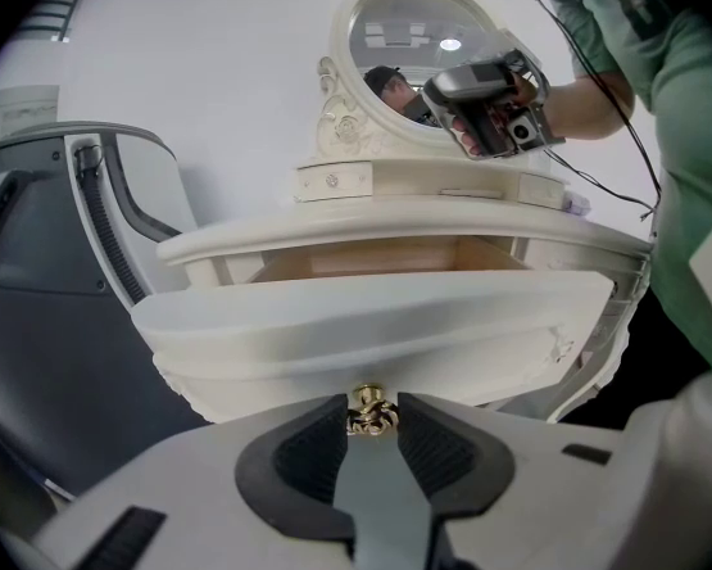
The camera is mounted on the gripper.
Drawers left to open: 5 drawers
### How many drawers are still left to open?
There are 5 drawers left to open.

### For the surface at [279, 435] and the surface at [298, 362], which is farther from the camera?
The surface at [298, 362].

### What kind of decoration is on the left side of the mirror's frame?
The left side of the frame has raised, carved ornament with scrolls and a floral look.

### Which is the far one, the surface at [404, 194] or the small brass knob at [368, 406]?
The surface at [404, 194].

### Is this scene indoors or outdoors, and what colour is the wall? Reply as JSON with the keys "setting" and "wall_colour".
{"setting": "indoors", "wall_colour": "white"}

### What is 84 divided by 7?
84 divided by 7 is 12.

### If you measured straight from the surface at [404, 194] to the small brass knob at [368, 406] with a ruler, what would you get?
509 millimeters.

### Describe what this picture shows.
A gripper holds the knob of a partly open drawer in a cream dressing table with a mirror, while a person in a green top stands to the right holding a device.

